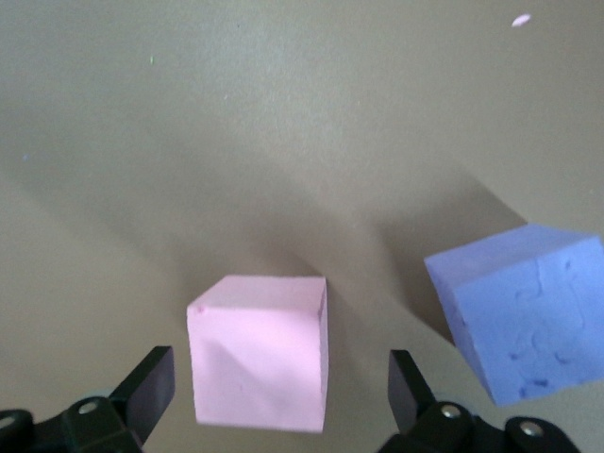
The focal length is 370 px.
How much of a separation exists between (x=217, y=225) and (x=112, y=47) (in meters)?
0.125

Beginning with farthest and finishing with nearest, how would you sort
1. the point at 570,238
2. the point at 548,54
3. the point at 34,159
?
1. the point at 34,159
2. the point at 548,54
3. the point at 570,238

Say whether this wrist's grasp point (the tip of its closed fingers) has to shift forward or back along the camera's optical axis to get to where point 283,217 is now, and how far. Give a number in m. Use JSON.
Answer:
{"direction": "forward", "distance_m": 0.057}

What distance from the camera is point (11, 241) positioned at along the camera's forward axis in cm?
24.4

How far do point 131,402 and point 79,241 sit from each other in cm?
16.2

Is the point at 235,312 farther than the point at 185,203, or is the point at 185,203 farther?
the point at 185,203

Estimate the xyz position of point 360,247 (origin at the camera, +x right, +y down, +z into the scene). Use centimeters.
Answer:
(3.3, 1.0, 21.9)

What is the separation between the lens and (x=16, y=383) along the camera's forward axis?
10.19 inches

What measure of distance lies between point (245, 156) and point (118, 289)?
0.403ft

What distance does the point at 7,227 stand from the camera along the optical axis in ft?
0.799

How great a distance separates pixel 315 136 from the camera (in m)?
0.213

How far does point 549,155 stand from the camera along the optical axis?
20.0cm

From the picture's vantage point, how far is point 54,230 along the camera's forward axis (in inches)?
9.45

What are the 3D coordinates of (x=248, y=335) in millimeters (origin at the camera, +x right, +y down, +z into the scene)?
(-26, 49, 171)

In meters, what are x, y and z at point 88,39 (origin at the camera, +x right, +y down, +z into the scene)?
(-0.132, -0.117, 0.221)

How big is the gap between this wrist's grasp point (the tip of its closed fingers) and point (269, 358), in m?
0.009

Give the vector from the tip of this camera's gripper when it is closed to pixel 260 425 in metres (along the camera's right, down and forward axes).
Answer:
(-0.011, 0.032, 0.011)

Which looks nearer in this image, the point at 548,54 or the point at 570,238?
the point at 570,238

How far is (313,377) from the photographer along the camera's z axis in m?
0.169

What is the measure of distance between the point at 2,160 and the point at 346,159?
224 mm

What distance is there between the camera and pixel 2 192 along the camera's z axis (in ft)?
0.789

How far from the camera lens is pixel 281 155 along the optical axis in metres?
0.217

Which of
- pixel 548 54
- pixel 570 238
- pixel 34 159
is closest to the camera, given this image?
pixel 570 238

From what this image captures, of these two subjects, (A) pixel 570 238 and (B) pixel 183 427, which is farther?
(B) pixel 183 427

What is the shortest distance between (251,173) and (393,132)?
8.6 cm

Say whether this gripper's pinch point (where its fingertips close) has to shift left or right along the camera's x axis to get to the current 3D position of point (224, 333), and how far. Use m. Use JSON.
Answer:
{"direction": "left", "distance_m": 0.028}

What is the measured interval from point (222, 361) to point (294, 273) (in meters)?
0.071
